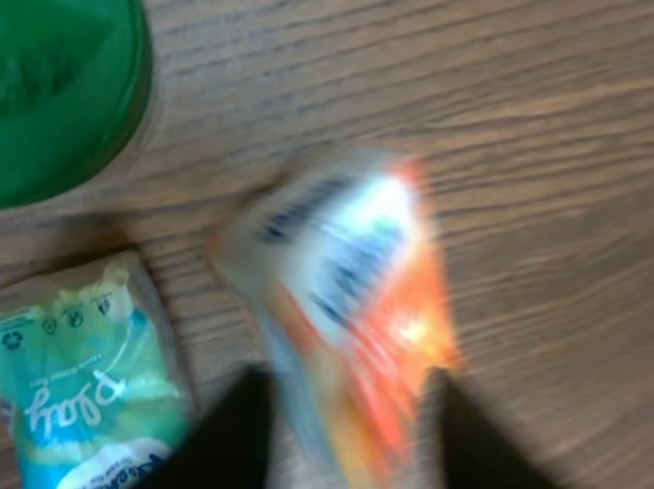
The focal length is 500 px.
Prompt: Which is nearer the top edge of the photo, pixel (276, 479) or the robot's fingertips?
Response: The robot's fingertips

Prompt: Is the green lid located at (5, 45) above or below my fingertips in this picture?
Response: Above

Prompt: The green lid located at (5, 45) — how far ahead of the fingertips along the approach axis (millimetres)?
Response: 16 mm

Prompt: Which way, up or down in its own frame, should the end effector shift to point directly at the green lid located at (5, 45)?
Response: Up

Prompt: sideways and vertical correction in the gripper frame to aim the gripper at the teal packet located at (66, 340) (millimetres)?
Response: Left: 79 mm / down: 21 mm

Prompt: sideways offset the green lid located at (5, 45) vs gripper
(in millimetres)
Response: Left: 57 mm

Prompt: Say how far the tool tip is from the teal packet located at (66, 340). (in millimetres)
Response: 91 mm

